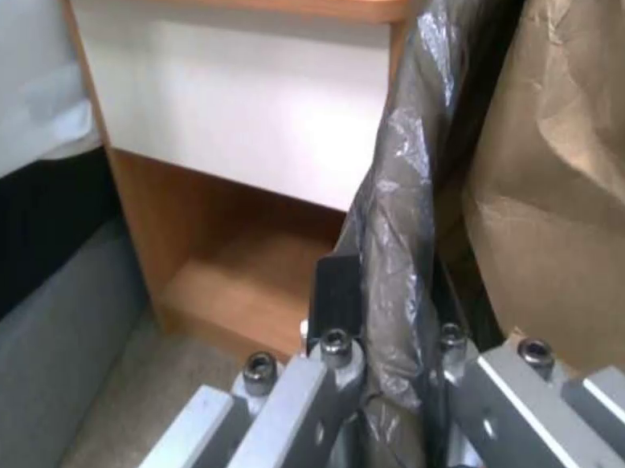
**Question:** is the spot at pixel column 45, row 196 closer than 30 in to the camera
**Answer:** yes

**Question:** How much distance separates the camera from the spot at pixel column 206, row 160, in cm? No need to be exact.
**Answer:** Around 45 cm.

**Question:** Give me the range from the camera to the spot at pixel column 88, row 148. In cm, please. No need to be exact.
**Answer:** I'd say 50 cm.

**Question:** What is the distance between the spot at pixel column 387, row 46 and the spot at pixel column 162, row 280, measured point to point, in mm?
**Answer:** About 483 mm apart.

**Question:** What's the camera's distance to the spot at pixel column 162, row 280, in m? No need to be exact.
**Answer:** Somewhere near 0.65 m.

